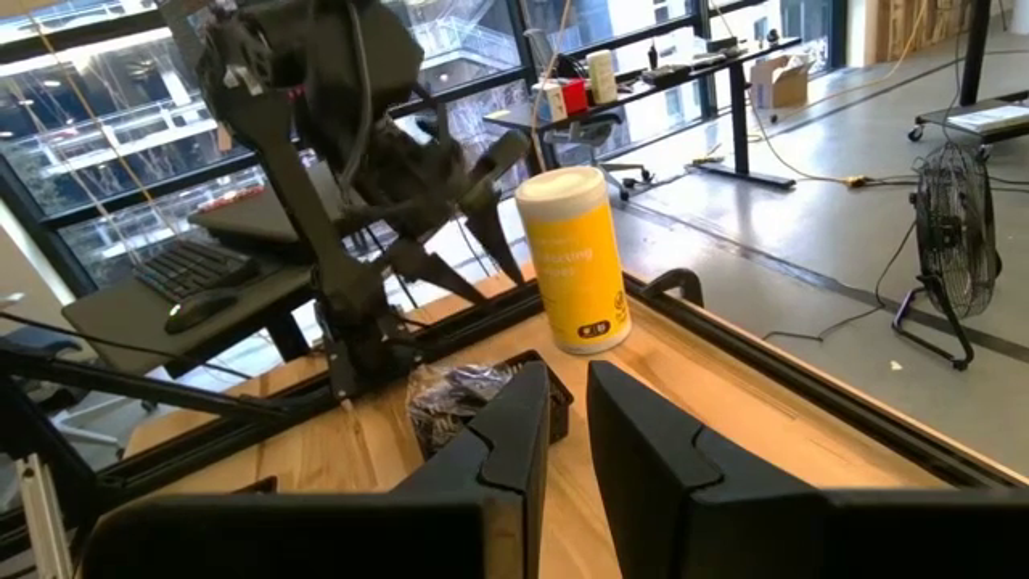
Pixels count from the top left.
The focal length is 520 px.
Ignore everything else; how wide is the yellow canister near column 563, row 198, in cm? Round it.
10 cm

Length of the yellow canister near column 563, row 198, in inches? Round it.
I make the yellow canister near column 563, row 198 about 9 in.

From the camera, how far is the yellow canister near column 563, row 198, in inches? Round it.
22 in, roughly.

